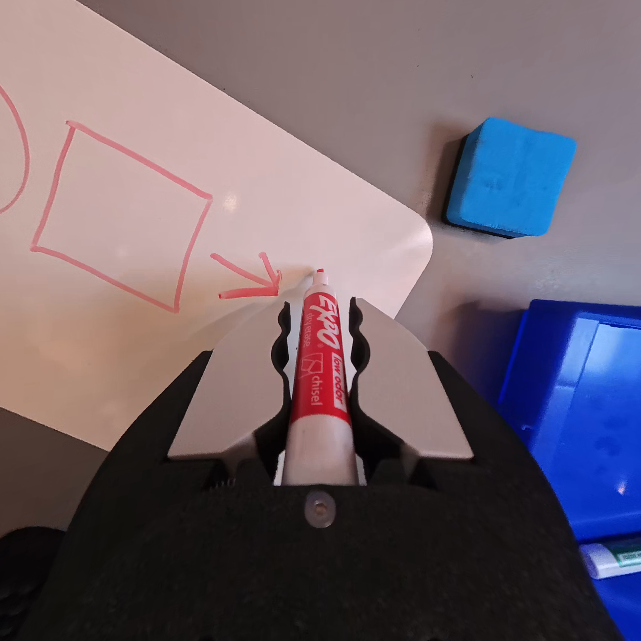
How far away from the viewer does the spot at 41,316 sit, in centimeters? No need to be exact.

16 cm.

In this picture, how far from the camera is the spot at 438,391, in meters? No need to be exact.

0.08 m.

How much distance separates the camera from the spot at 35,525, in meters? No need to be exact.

0.19 m.

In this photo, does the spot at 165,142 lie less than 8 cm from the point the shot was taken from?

No.

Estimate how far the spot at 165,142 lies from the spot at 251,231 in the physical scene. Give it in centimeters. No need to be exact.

6 cm.

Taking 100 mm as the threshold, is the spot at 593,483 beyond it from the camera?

Yes.

